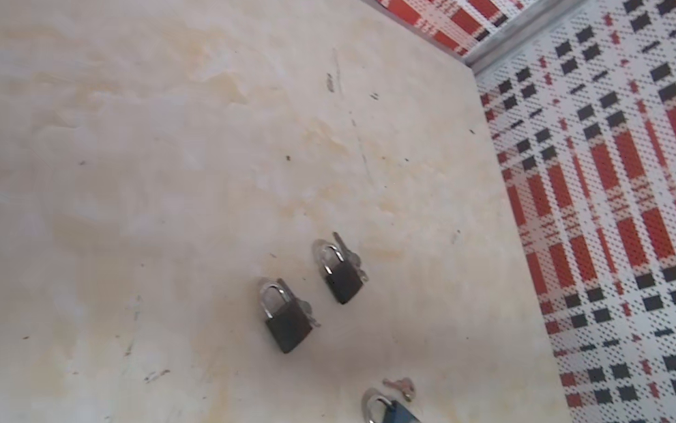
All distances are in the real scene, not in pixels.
As the crow flies, the spot at pixel x=110, y=297 to the spot at pixel x=312, y=228 is 0.188 metres.
In this image, the depth of the spot at pixel x=252, y=352 is roughly 0.328 metres.
Given the spot at pixel x=135, y=330 and the spot at pixel x=408, y=15, the farther one from the lens is the spot at pixel x=408, y=15.
Measured from the camera, the spot at pixel x=110, y=297 is 0.274 metres away.
The spot at pixel x=252, y=352 and the spot at pixel x=408, y=15 sit about 0.590 metres from each other.
From the viewpoint of this photo, the spot at pixel x=550, y=400 is 0.612 metres away.
